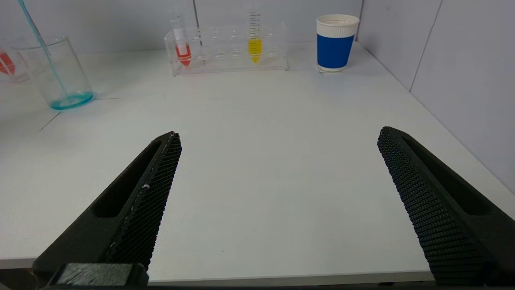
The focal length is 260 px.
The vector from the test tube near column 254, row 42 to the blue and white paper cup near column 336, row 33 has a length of 152 mm.
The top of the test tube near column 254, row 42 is 107 mm above the table.
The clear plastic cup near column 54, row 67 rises 105 mm from the table.
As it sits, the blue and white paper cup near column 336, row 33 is 91 mm tall.
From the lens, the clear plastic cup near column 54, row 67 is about 401 mm away.
